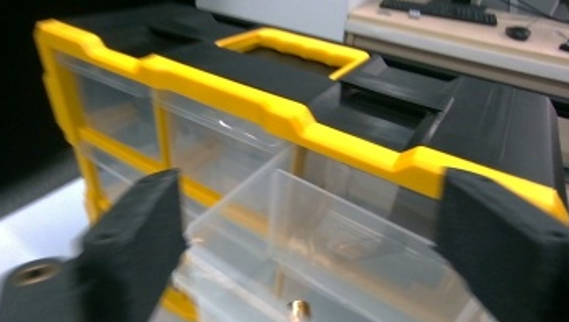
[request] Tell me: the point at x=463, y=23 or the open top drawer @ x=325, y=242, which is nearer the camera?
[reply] open top drawer @ x=325, y=242
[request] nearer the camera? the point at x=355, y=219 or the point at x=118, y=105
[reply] point at x=355, y=219
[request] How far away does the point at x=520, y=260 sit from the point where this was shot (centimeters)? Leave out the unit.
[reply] 6.9
